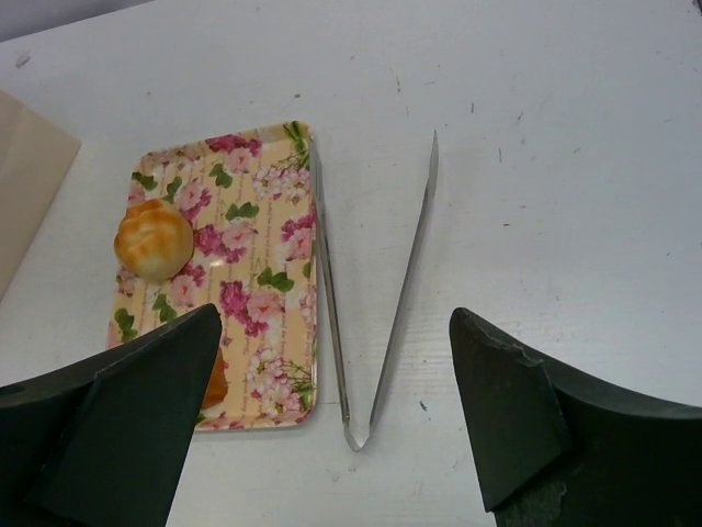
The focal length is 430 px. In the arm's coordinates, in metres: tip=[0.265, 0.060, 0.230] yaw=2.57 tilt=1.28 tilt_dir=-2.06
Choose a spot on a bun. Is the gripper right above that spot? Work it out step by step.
Bun: at (155, 235)
Where the gripper would land: (415, 387)
Gap right in the image ≈ -0.227 m
Gap up in the image ≈ 0.136 m
Image right, in the arm's axes = (cos(yaw), sin(yaw)) = (cos(2.57), sin(2.57)) = (-0.841, 0.541)
Image up, in the arm's axes = (-sin(yaw), cos(yaw)) = (-0.541, -0.841)
Move = gap right × image right + gap up × image up = -0.227 × (-0.841, 0.541) + 0.136 × (-0.541, -0.841) = (0.117, -0.237) m
Goal = tip + move = (0.265, 0.060) + (0.117, -0.237) = (0.382, -0.177) m
Distance to move = √(0.117² + (-0.237)²) = 0.264 m
Lined up (within 0.02 m)? 0.264 ≥ 0.02, so no
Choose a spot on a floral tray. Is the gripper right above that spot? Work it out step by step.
Floral tray: at (239, 186)
Where the gripper would land: (415, 387)
Gap right in the image ≈ -0.170 m
Gap up in the image ≈ 0.206 m
Image right, in the arm's axes = (cos(yaw), sin(yaw)) = (cos(2.57), sin(2.57)) = (-0.841, 0.541)
Image up, in the arm's axes = (-sin(yaw), cos(yaw)) = (-0.541, -0.841)
Move = gap right × image right + gap up × image up = -0.170 × (-0.841, 0.541) + 0.206 × (-0.541, -0.841) = (0.032, -0.265) m
Goal = tip + move = (0.265, 0.060) + (0.032, -0.265) = (0.297, -0.205) m
Distance to move = √(0.032² + (-0.265)²) = 0.267 m
Lined up (within 0.02 m)? 0.267 ≥ 0.02, so no
